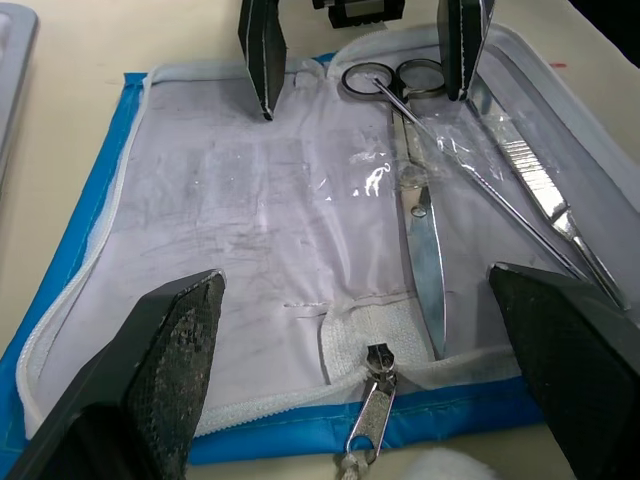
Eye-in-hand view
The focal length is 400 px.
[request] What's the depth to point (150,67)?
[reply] approx. 194 mm
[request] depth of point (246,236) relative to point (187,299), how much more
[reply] approx. 45 mm
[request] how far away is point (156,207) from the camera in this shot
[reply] approx. 130 mm
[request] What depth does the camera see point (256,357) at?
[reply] approx. 98 mm
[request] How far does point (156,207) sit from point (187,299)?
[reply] approx. 66 mm
